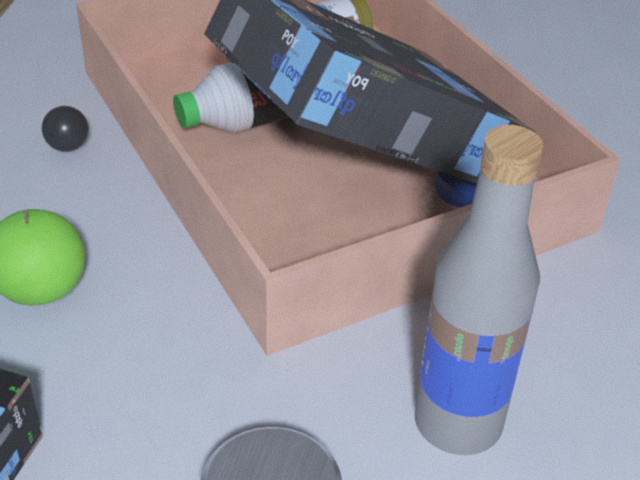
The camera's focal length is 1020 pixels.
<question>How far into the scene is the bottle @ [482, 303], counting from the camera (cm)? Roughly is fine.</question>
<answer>Around 57 centimeters.</answer>
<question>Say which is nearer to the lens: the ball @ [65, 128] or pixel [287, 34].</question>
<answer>Pixel [287, 34].</answer>
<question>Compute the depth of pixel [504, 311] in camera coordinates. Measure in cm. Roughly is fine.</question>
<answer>Around 57 centimeters.</answer>
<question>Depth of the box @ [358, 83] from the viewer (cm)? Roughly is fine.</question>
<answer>Around 69 centimeters.</answer>
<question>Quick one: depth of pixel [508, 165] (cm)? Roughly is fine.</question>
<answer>Around 52 centimeters.</answer>
